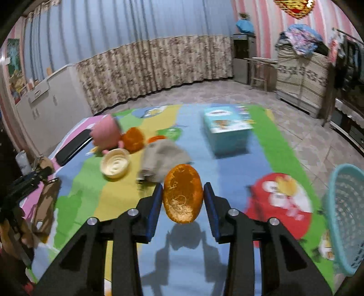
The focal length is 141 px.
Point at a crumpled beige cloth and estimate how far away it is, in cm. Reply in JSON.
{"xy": [163, 159], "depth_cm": 23.4}
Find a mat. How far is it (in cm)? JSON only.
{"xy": [227, 170], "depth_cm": 21.7}
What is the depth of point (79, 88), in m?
1.267
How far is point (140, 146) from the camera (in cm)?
28.2
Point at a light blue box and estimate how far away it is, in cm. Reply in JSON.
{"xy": [225, 130], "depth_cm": 22.6}
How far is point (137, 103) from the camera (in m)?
2.003
